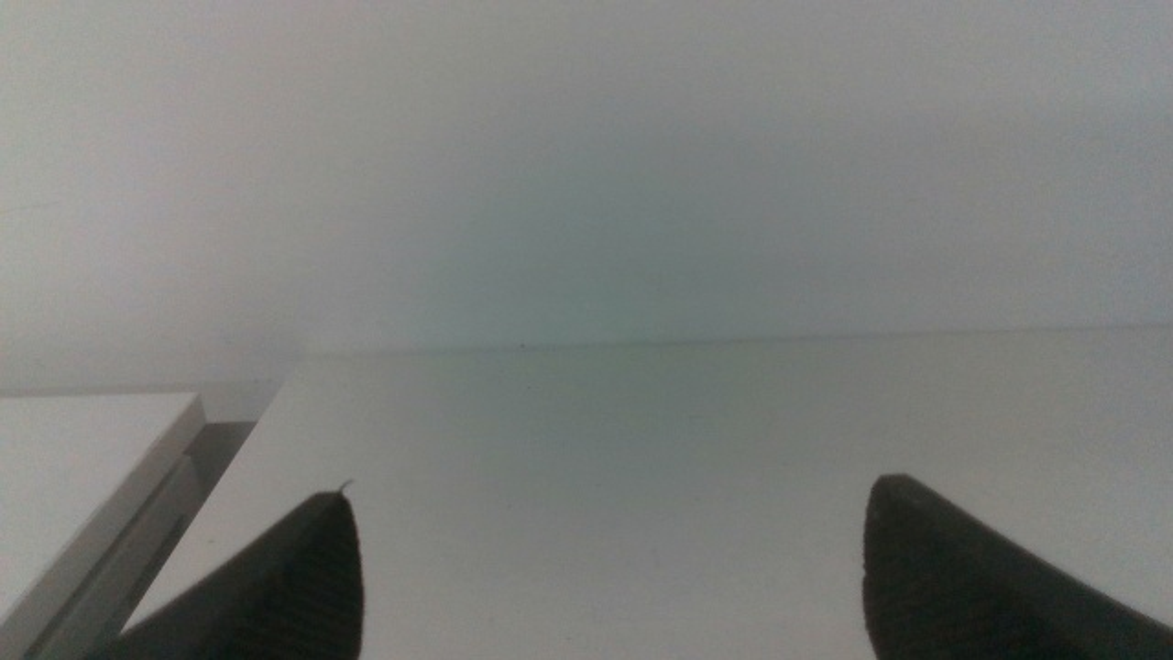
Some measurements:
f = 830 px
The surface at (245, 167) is 15.1 cm above the table.
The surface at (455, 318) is 2.6 cm above the table.
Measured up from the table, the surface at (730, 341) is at 0.0 cm.
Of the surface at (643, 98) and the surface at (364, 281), the surface at (643, 98) is higher.
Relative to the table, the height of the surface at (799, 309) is 2.3 cm.
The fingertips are 20.1 cm off the table.
